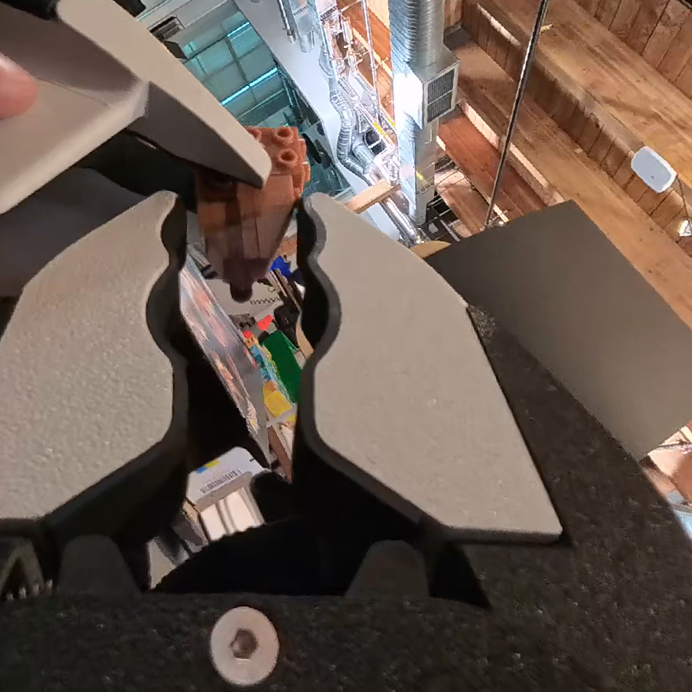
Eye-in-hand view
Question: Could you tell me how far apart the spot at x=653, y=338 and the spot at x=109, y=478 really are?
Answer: The actual distance between the spot at x=653, y=338 and the spot at x=109, y=478 is close to 80.2 centimeters.

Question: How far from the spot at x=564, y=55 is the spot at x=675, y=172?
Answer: The spot at x=564, y=55 lies at a distance from the spot at x=675, y=172 of about 97.2 centimeters.

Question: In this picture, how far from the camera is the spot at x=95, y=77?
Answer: The picture puts the spot at x=95, y=77 at a depth of 10.3 centimeters.

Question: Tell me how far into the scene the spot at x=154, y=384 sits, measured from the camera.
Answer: The camera sees the spot at x=154, y=384 at a depth of 7.8 centimeters.

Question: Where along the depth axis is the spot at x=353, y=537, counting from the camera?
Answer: Seen from the camera, the spot at x=353, y=537 lies at a depth of 7.9 centimeters.

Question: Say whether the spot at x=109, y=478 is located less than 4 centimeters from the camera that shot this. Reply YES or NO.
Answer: NO

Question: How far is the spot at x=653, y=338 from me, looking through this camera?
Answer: The spot at x=653, y=338 has a depth from the camera of 77.5 centimeters.

